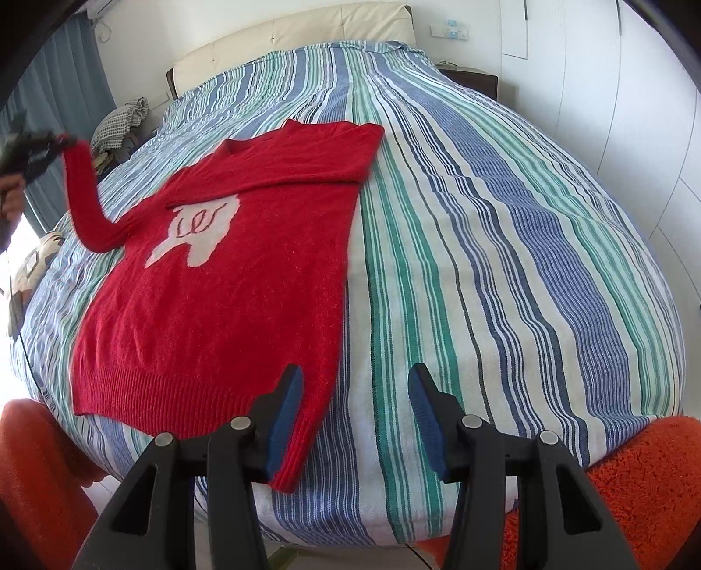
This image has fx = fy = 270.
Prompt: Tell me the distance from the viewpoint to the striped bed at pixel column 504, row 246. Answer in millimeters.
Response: Estimated at 193 millimeters.

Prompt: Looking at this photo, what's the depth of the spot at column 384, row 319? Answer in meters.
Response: I'd say 0.168 meters.

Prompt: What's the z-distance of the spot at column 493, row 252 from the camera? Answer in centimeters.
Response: 19.0 centimeters from the camera.

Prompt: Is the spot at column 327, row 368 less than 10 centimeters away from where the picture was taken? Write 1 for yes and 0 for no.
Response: 0

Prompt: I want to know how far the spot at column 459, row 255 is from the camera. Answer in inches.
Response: It's about 7.6 inches away.

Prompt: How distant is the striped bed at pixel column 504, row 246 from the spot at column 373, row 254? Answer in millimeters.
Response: That's roughly 109 millimeters.

